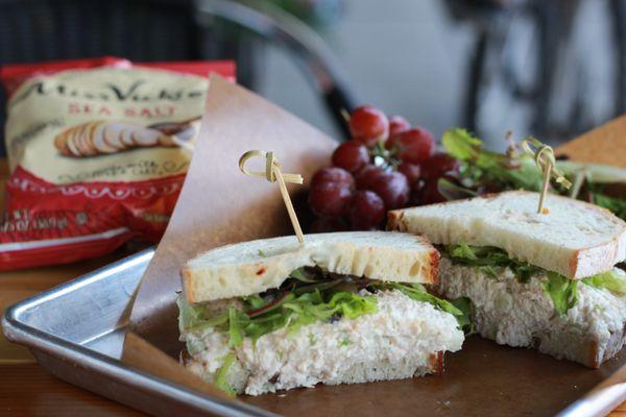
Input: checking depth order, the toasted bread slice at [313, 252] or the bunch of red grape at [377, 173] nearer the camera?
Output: the toasted bread slice
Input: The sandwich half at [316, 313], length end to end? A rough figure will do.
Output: 11 centimetres
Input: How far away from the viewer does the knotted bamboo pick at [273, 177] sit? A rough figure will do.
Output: 54 centimetres
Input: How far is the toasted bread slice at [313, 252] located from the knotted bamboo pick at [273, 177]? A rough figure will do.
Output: 4 centimetres
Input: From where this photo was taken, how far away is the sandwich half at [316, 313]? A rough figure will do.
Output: 52 centimetres
